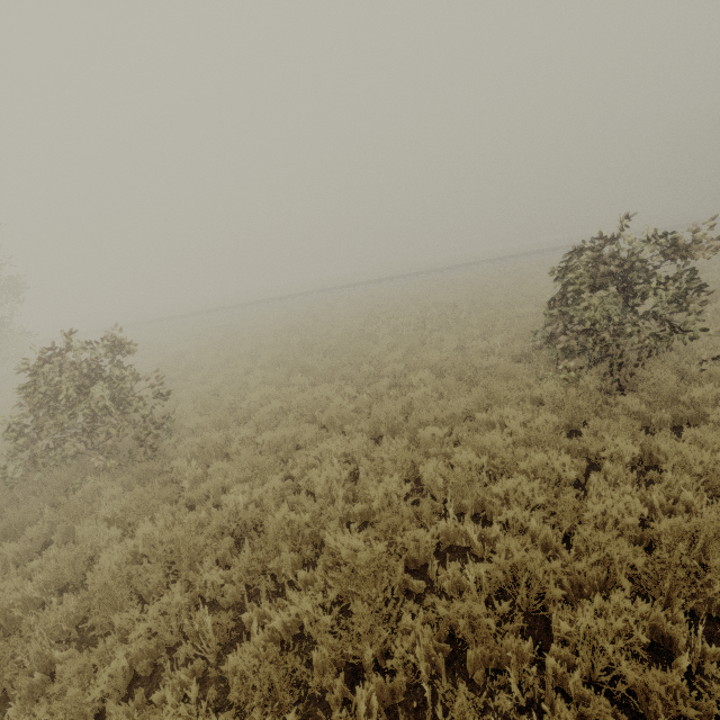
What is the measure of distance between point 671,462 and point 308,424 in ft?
21.2

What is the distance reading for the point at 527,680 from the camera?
3.05 meters

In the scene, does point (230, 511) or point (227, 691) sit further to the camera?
point (230, 511)

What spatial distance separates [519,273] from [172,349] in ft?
70.7

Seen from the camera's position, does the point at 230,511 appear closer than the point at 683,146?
Yes

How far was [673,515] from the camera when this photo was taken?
12.8 feet

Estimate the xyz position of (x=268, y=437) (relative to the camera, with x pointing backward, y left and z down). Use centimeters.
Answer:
(-741, 189, 159)

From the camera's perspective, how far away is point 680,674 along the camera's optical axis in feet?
9.40

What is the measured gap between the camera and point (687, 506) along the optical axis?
4316 mm

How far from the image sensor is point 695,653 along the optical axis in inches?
116

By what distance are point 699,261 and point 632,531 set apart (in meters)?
19.9

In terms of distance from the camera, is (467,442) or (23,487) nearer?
(467,442)

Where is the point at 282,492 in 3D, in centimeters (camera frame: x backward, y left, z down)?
(-601, 129, 221)

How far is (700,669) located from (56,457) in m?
9.84

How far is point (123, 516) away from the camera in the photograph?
6109 mm

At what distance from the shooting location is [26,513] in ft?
21.5

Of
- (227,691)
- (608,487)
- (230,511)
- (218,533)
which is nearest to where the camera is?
(227,691)

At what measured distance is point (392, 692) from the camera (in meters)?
3.07

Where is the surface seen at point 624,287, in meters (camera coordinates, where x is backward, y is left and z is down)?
(-6.42, -4.72, -1.29)

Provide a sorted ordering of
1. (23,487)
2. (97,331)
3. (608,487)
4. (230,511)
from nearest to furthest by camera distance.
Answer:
1. (608,487)
2. (230,511)
3. (23,487)
4. (97,331)

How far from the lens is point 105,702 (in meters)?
3.53

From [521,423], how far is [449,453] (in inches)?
56.6

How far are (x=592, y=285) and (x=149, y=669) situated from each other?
858 centimetres
